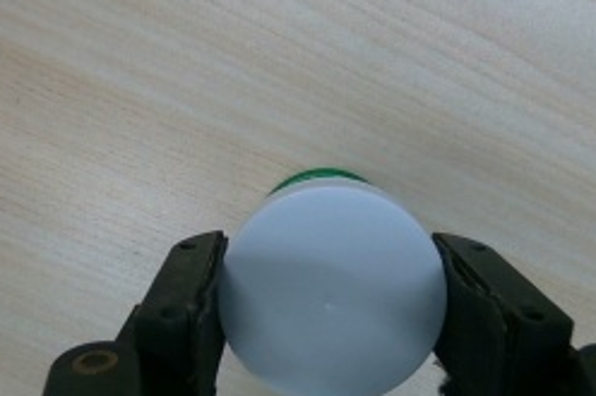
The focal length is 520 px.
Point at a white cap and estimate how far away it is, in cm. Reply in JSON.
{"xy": [332, 294], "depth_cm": 8.8}
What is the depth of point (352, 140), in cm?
13.8
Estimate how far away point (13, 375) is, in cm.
15.6
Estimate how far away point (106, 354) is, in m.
0.07
